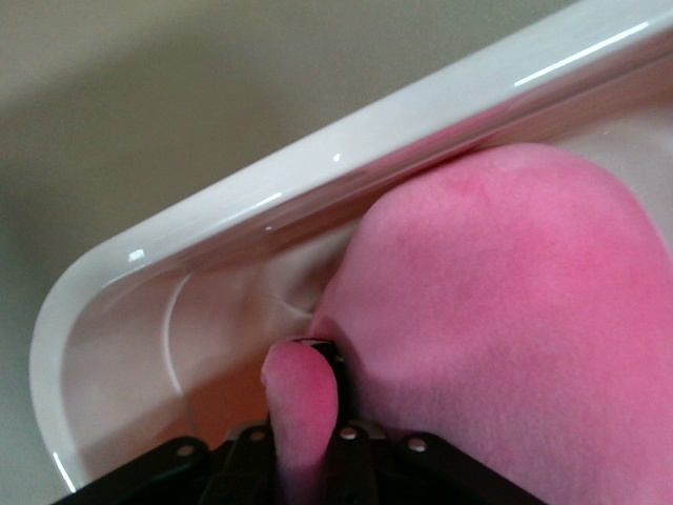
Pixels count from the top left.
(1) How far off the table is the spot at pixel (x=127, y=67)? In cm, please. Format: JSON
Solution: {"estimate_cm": 0.0}
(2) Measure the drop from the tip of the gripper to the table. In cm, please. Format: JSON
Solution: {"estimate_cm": 8.4}
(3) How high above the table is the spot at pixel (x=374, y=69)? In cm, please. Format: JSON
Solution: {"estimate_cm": 0.0}
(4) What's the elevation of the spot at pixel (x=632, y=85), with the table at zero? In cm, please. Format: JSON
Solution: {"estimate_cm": 1.6}
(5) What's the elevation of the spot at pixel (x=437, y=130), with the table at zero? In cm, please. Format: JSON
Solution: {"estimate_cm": 13.8}
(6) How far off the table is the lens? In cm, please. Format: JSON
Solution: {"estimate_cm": 22.8}
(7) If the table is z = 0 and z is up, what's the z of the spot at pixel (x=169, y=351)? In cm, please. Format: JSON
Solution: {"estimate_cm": 8.1}
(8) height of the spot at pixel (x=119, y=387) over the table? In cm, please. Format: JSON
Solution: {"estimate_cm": 11.1}
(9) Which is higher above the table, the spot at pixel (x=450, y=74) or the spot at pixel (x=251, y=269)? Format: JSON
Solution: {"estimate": "spot at pixel (x=450, y=74)"}
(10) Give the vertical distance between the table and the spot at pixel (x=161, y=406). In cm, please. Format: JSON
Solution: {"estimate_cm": 9.5}
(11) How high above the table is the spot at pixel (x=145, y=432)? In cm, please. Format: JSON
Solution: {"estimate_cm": 10.6}
